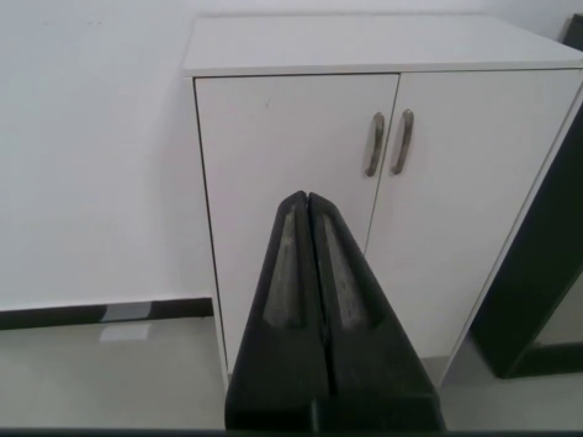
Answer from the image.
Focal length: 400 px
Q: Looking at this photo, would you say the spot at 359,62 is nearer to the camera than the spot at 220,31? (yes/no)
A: Yes.
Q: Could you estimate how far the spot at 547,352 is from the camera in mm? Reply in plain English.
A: It's 872 mm away.
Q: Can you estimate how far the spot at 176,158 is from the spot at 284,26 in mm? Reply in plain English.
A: ~306 mm
